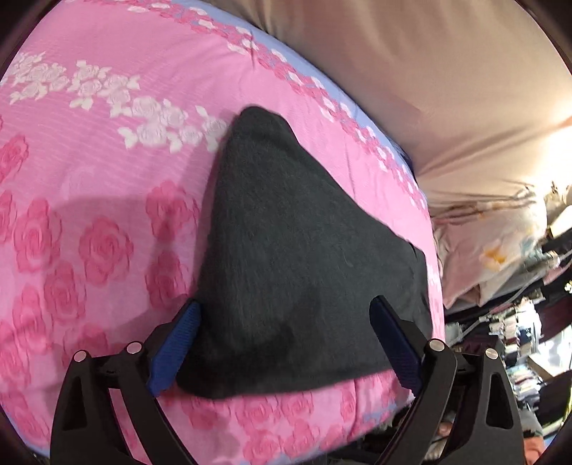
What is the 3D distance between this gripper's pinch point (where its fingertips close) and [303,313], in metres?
0.02

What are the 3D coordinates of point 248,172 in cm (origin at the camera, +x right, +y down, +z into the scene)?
(-2.5, -4.6, 14.2)

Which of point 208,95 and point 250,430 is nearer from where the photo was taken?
point 250,430

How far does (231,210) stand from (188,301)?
5.6 cm

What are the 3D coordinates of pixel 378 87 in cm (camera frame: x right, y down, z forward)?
(21.7, -36.5, 40.3)

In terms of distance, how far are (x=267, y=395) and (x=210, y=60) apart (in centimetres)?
33.8

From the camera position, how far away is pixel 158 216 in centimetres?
11.7

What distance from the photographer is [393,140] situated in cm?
60.1

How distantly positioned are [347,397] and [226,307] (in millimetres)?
157

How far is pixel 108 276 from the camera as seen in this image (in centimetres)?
8.8

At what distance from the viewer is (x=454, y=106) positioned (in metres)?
0.36

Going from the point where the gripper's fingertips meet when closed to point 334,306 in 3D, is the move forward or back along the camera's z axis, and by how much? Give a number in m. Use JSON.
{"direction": "forward", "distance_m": 0.027}

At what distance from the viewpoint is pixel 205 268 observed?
0.12m

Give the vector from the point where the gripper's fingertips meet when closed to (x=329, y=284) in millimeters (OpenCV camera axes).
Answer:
(32, -3, 30)

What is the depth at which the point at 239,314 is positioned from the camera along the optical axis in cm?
11.1

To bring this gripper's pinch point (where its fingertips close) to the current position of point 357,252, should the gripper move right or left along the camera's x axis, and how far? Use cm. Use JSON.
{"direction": "right", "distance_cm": 6.4}

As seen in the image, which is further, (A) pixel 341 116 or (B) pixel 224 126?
(A) pixel 341 116

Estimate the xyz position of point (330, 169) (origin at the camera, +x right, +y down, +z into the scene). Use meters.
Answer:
(0.056, -0.093, 0.276)

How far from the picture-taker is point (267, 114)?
0.580 feet

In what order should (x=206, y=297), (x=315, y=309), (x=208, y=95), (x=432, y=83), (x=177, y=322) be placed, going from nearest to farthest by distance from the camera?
(x=177, y=322) → (x=206, y=297) → (x=315, y=309) → (x=208, y=95) → (x=432, y=83)

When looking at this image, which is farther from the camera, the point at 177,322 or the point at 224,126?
the point at 224,126

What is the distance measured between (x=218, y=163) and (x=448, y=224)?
0.90 m

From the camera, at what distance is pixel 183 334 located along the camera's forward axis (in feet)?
0.28

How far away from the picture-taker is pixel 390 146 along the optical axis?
1.869 ft

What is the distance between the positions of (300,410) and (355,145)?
42.3 cm

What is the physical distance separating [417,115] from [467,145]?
8.32 inches

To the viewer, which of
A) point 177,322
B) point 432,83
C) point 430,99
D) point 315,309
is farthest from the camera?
point 430,99
